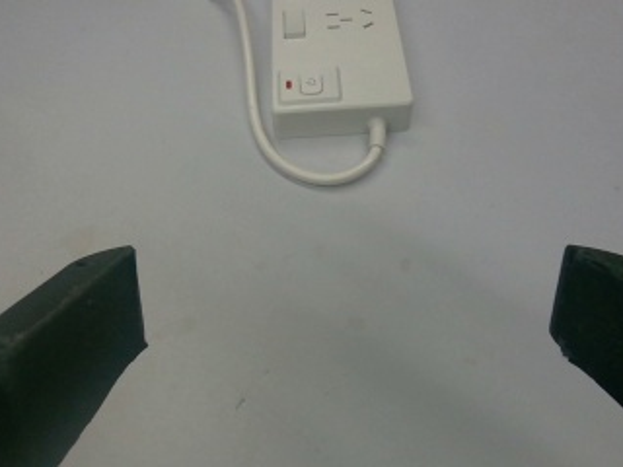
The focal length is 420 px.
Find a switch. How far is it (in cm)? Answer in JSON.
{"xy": [293, 32], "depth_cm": 28.0}
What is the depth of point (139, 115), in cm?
29.0
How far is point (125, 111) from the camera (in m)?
0.293
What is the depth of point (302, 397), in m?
0.204
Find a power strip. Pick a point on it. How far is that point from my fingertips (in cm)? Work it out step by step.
Where the fingertips would meet: pixel (338, 257), depth ≈ 11.2 cm
Power strip: pixel (337, 63), depth ≈ 26.6 cm
Ahead = object depth - fingertip depth = 26.6 - 11.2 = 15.4 cm
Right of the fingertips ≈ 1.2 cm
Down from the fingertips ≈ -11.4 cm
Distance = √(ahead² + right² + down²) = √(15.4² + 1.2² + (-11.4)²) = 19.2 cm
